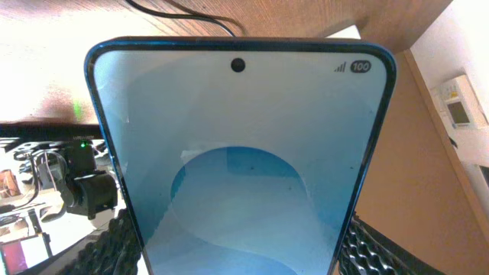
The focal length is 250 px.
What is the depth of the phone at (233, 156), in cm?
7.3
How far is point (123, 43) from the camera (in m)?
0.06
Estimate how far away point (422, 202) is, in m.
0.73
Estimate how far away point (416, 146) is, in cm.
74.3
